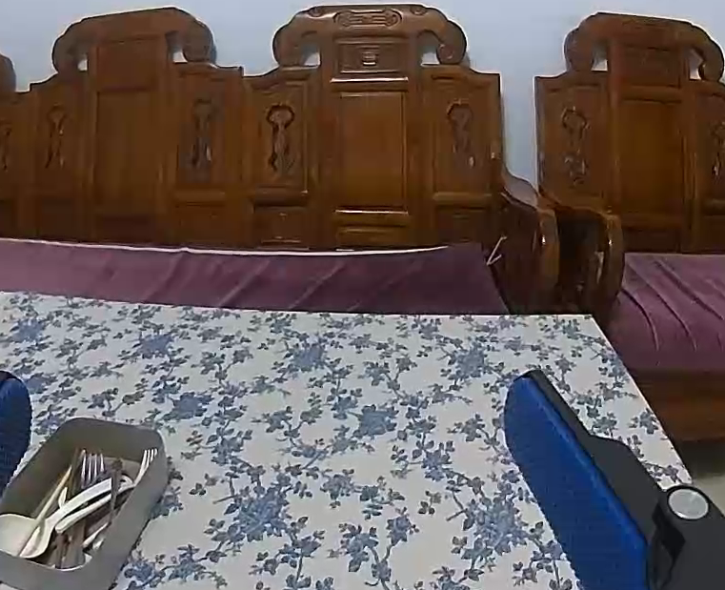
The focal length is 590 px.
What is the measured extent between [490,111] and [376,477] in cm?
115.9

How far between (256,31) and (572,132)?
918mm

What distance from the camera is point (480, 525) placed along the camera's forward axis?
0.54 m

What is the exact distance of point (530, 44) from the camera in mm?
1466

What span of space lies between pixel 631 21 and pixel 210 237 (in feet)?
4.40

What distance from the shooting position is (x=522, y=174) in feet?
5.25

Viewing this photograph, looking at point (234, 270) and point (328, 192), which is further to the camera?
point (328, 192)

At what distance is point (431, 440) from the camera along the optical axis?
66.0 cm

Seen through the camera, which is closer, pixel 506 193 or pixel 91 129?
pixel 506 193

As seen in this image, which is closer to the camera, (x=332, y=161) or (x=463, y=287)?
(x=463, y=287)

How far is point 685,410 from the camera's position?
1.02 meters

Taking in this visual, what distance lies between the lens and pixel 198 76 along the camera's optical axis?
151.4 centimetres

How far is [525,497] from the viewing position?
0.57 m

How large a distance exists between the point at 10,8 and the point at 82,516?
1737 mm

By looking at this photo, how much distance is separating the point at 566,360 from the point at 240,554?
1.740ft

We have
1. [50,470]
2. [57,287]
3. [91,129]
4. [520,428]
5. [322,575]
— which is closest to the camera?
[520,428]

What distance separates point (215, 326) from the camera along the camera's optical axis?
2.971 ft

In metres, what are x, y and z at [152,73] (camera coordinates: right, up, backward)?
(-0.590, 0.627, -1.511)

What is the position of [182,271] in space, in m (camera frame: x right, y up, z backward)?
(-0.431, 0.053, -1.367)

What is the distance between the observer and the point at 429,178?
1.53m

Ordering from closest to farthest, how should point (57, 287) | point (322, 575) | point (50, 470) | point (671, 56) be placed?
point (322, 575) → point (50, 470) → point (57, 287) → point (671, 56)

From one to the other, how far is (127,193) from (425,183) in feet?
2.77

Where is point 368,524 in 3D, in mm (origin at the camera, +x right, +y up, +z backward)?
(11, -222, -538)
